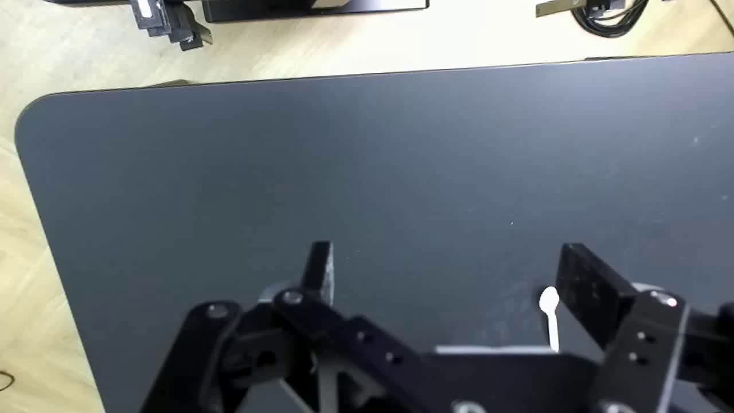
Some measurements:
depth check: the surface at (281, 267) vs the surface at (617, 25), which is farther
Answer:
the surface at (617, 25)
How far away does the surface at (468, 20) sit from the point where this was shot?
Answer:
roughly 1279mm
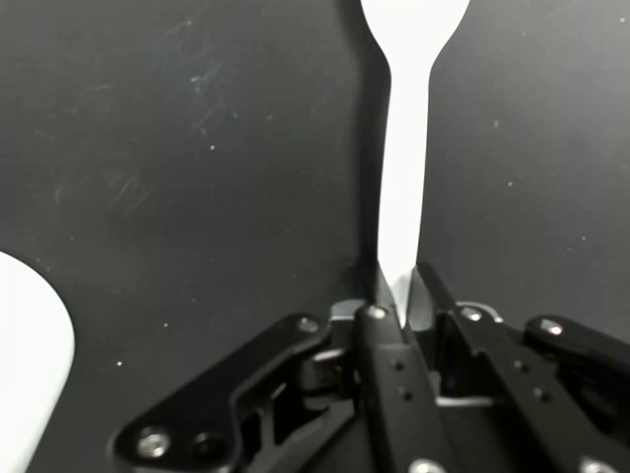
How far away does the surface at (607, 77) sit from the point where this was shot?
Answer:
roughly 160mm
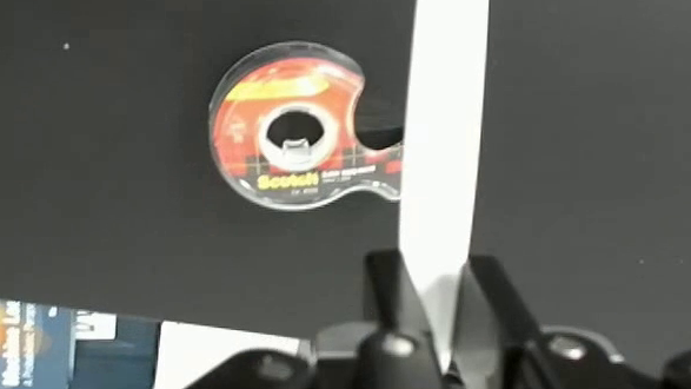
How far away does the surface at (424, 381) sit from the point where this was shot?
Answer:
roughly 119mm
